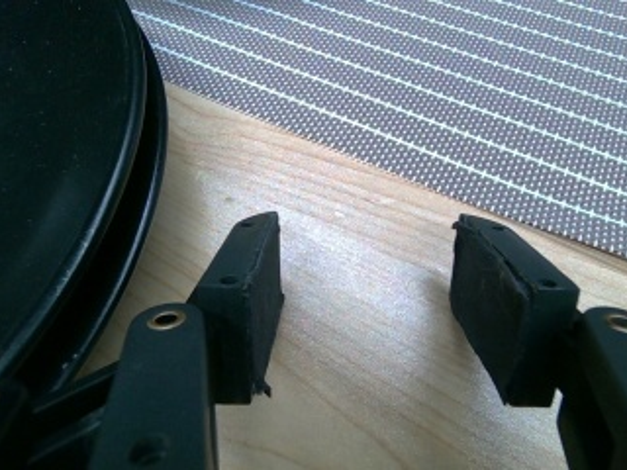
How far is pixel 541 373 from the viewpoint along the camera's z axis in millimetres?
68

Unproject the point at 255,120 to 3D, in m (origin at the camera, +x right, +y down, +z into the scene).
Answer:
(-0.019, -0.038, 0.141)

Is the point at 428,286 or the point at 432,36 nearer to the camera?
the point at 428,286

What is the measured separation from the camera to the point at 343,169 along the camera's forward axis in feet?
0.427

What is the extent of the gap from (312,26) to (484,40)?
0.217 ft

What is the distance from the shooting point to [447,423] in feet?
0.309

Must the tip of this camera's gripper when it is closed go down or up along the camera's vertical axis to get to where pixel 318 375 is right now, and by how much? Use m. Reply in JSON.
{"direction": "down", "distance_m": 0.027}

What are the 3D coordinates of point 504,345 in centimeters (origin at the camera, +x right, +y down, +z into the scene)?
(3.3, 1.9, 7.1)

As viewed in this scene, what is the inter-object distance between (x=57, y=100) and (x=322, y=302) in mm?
88

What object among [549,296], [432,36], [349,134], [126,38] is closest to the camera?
[549,296]

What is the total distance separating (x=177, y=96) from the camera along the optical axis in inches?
5.82

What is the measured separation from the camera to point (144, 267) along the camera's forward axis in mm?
116

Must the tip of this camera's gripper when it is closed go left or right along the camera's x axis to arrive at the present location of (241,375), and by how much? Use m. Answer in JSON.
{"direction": "left", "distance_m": 0.026}

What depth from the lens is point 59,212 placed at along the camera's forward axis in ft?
0.304

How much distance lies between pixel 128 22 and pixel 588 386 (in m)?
0.125

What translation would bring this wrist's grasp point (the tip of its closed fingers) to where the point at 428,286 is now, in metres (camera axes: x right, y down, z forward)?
(0.016, 0.007, -0.002)

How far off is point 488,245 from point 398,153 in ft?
0.199

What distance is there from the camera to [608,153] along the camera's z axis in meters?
0.130

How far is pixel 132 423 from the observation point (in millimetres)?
49

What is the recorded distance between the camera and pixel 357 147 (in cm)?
13.4

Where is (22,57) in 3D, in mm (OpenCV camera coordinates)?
(-84, -51, 126)

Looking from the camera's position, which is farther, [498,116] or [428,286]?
[498,116]

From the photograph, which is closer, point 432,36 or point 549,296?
point 549,296

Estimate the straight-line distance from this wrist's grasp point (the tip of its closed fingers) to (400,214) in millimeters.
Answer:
19

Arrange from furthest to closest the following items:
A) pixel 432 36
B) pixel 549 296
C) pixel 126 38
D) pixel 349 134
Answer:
pixel 432 36 > pixel 349 134 > pixel 126 38 > pixel 549 296

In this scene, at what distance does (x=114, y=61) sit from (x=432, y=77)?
0.101m

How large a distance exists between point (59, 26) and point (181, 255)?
75 mm
